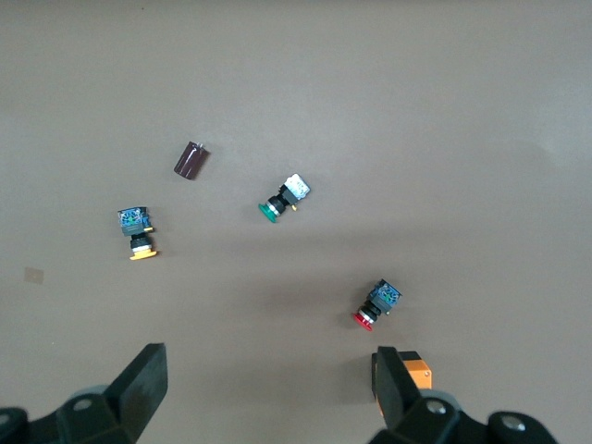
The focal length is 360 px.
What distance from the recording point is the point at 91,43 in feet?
1.752

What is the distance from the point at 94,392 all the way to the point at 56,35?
0.611 m

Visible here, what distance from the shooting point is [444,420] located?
0.098m

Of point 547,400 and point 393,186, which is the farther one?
point 547,400

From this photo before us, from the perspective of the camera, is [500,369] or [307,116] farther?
[500,369]

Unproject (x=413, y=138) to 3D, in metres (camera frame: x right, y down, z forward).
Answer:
(0.179, -0.132, 0.553)

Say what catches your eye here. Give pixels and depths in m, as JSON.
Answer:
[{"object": "button", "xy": [139, 237], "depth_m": 0.541}]

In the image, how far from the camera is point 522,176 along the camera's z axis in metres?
0.561

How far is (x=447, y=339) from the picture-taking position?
590 mm

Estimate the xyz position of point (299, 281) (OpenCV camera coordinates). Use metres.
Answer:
(0.001, 0.094, 0.577)

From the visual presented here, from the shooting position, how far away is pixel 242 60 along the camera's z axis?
538 millimetres

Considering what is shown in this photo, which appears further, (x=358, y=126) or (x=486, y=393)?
(x=486, y=393)

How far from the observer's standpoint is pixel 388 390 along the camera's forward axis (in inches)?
5.00

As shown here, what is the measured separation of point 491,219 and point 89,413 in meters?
0.597

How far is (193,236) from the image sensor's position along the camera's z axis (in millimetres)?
568

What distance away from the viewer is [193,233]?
0.567 metres

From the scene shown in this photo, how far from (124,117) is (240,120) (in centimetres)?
17.9

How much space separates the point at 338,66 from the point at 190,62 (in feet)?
0.734
